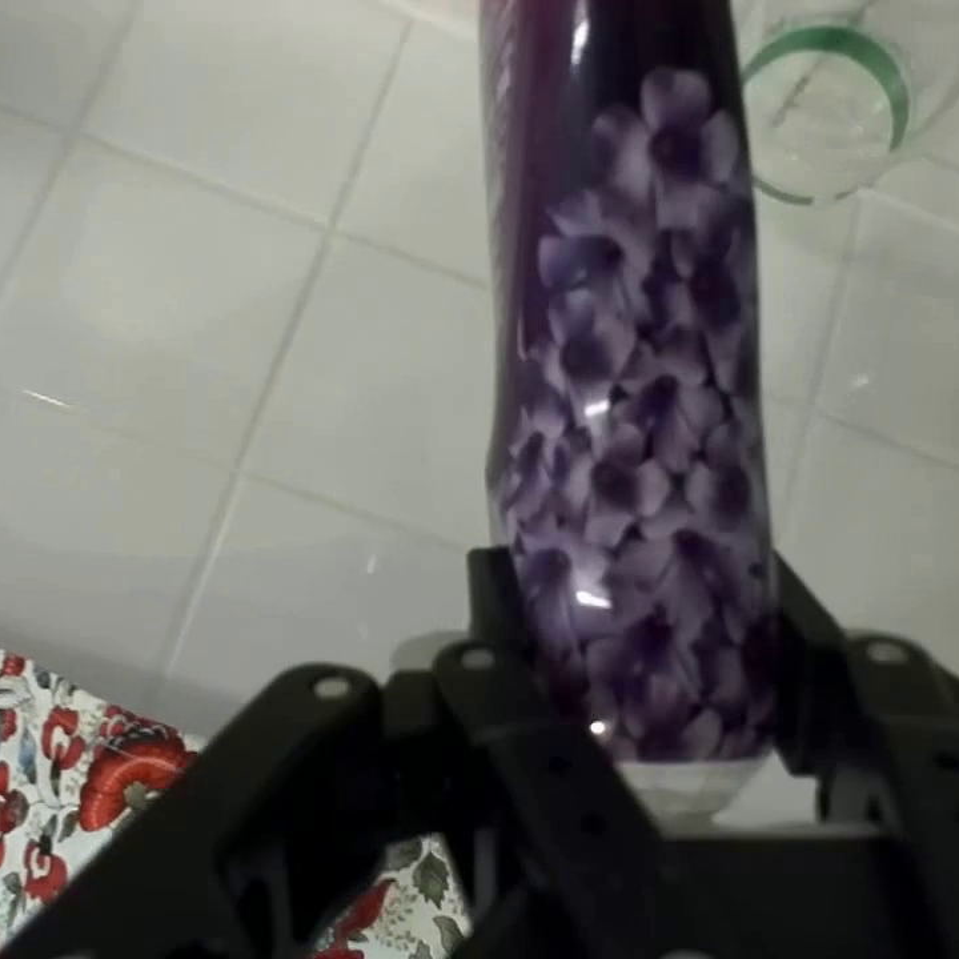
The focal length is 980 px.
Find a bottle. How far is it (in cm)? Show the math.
Pixel: (629, 481)
Endpoints: (498, 415), (758, 401)
Size in pixels = sqrt((758 - 498)**2 + (415 - 401)**2) = 260 px
Real size ~ 4.0 cm
Depth = focal length * real size / size in pixels = 980 * 4.0 / 260 = 15.1 cm
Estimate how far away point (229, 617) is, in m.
0.372
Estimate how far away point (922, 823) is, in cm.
8.8
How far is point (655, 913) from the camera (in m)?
0.075
